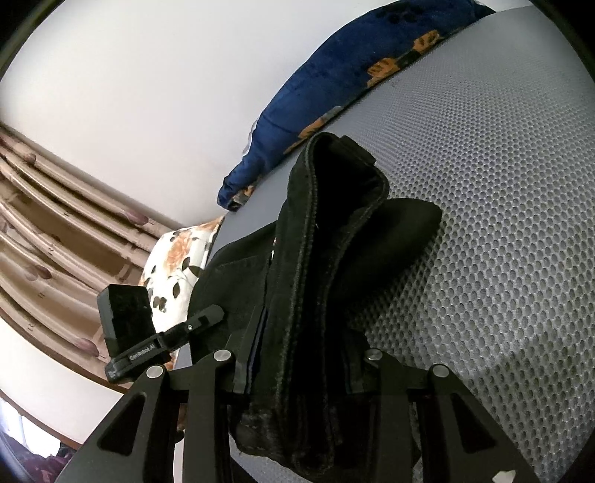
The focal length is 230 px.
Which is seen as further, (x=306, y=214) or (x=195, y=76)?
(x=195, y=76)

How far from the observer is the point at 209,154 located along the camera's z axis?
66.1cm

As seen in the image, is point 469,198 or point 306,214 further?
point 469,198

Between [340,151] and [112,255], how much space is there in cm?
115.6

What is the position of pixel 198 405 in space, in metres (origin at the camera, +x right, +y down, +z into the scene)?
(-0.029, 0.045, 0.053)

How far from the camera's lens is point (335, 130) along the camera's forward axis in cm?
35.5

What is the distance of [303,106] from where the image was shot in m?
0.374

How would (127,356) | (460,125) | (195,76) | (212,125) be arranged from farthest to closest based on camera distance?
(212,125), (195,76), (127,356), (460,125)

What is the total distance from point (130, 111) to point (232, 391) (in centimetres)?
86.7

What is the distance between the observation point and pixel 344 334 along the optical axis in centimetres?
8.7

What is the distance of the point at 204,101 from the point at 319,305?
640 millimetres

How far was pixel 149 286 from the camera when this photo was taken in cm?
74.6

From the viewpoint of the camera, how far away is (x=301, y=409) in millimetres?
67

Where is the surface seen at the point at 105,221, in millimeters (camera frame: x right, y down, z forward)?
(-920, -148, 818)

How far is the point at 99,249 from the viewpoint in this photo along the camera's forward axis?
2.580 ft

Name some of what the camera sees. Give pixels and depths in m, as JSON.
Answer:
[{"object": "white floral pillow", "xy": [179, 260], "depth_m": 0.737}, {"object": "pants", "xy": [327, 260], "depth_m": 0.098}]

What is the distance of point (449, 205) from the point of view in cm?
13.6

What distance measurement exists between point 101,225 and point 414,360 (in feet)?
4.066
